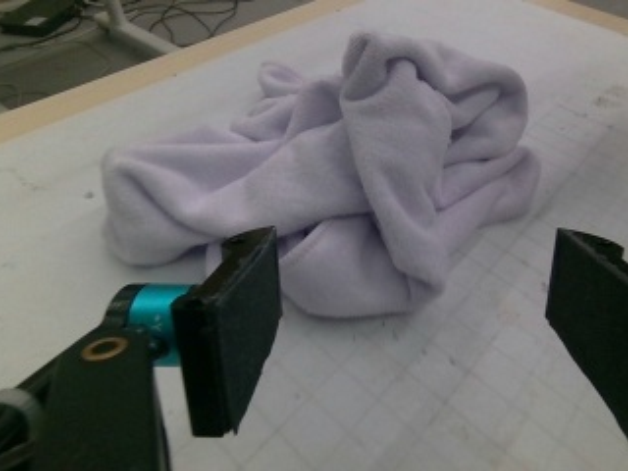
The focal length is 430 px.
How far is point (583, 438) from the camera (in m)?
0.186
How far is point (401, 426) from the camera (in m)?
0.185
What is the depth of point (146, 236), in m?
0.212
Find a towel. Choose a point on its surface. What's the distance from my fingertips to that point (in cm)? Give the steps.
Where the fingertips would meet: at (409, 263), depth ≈ 11.4 cm
Towel: at (371, 161), depth ≈ 19.2 cm
Ahead = object depth − fingertip depth = 19.2 − 11.4 = 7.8 cm
Right of the fingertips ≈ -1.0 cm
Down from the fingertips ≈ -4.1 cm
Straight-line distance = √(ahead² + right² + down²) = √(7.8² + (-1.0)² + (-4.1)²) = 8.9 cm
